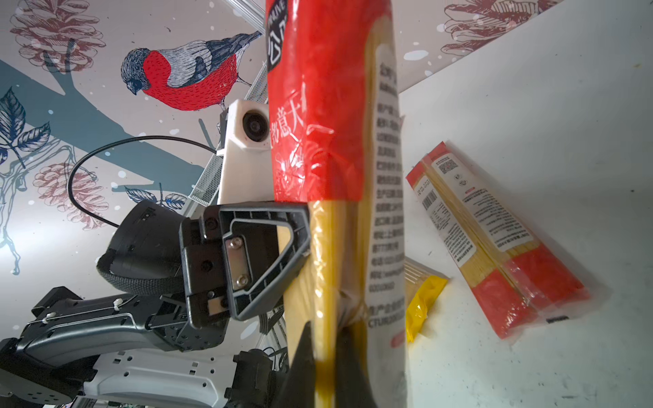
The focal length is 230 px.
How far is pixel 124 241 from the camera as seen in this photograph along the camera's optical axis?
18.1 cm

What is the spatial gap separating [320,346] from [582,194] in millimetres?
318

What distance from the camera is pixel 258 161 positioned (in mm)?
174

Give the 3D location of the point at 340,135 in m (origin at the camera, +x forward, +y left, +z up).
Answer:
(0.080, -0.005, 0.021)

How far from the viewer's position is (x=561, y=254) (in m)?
0.231

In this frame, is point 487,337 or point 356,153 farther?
point 487,337

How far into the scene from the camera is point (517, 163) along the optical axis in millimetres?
308

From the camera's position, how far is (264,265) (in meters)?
0.139

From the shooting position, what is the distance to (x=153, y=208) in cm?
20.4

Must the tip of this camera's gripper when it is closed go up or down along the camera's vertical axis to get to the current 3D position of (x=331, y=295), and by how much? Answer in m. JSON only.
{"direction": "up", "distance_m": 0.020}

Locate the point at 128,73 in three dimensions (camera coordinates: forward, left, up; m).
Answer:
(0.594, 0.512, 0.310)

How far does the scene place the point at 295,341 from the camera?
0.123 metres

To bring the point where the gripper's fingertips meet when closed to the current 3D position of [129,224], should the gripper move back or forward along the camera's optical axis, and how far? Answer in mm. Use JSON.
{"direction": "forward", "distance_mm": 92}

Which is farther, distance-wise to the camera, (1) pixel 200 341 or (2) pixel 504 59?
(2) pixel 504 59

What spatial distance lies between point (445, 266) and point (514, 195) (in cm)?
12.2

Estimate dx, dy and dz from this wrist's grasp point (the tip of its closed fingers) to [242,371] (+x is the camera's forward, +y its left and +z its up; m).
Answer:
(0.304, 0.144, -0.227)

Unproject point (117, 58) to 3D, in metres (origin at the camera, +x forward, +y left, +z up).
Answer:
(0.585, 0.531, 0.339)

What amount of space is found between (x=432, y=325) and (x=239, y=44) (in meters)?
0.826

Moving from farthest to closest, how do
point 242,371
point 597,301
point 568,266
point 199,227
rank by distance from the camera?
1. point 242,371
2. point 568,266
3. point 597,301
4. point 199,227

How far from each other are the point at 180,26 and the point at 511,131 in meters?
0.822

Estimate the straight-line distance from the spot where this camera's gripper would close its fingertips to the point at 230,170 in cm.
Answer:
12.2

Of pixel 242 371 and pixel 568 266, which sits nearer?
pixel 568 266

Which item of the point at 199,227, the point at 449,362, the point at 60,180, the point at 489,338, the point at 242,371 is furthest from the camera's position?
the point at 60,180

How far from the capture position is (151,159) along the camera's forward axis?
621 mm

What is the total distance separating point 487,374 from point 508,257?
4.55 inches

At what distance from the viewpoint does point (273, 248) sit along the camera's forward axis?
0.147 m

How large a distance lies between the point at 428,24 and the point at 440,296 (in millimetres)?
547
